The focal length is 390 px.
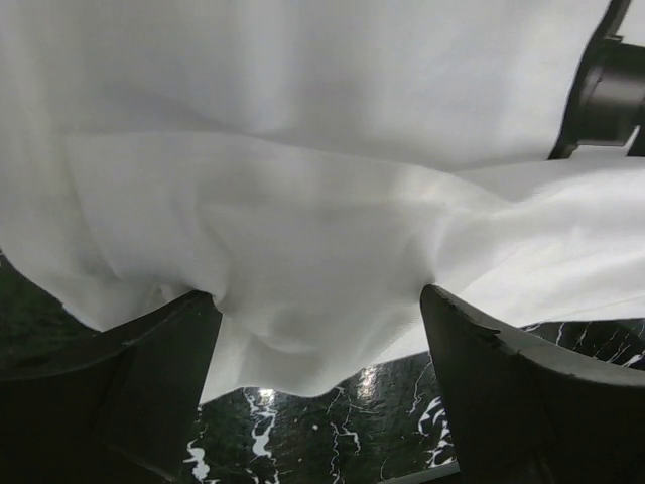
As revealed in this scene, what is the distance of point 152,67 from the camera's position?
0.109 metres

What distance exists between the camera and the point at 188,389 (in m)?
0.118

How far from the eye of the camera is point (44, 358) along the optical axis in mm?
79

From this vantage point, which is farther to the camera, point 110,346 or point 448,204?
point 448,204

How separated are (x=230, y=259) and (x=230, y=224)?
0.013m

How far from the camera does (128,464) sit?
0.083 meters

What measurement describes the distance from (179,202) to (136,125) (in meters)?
0.026

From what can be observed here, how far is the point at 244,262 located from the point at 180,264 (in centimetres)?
2.2

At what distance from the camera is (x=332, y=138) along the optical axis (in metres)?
0.134

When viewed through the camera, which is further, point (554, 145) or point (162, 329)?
point (554, 145)

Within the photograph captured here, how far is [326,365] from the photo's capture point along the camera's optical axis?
17.1 centimetres

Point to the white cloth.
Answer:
(301, 171)

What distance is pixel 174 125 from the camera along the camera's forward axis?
0.118 m

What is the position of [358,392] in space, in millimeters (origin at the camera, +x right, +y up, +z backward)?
(19, -80, -214)

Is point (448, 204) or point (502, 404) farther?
point (448, 204)

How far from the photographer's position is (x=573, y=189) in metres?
0.167

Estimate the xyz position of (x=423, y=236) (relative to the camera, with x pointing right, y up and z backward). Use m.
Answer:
(0.039, 0.004, -0.155)

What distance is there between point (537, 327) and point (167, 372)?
214 mm
